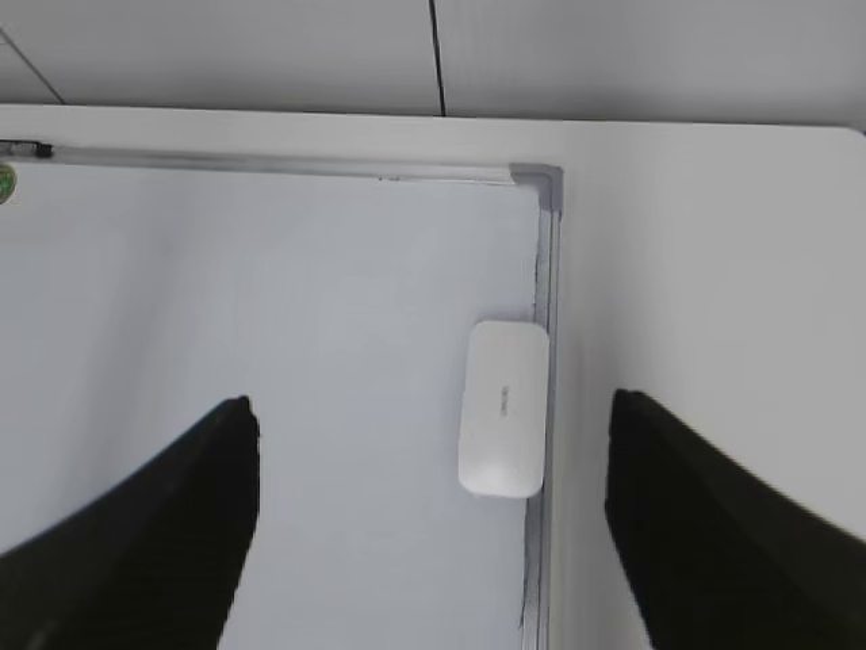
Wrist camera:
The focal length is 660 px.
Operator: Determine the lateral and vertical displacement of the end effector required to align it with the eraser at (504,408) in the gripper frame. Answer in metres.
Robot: 0.062 metres to the right and 0.211 metres down
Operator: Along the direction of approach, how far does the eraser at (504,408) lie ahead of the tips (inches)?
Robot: Roughly 12.8 inches
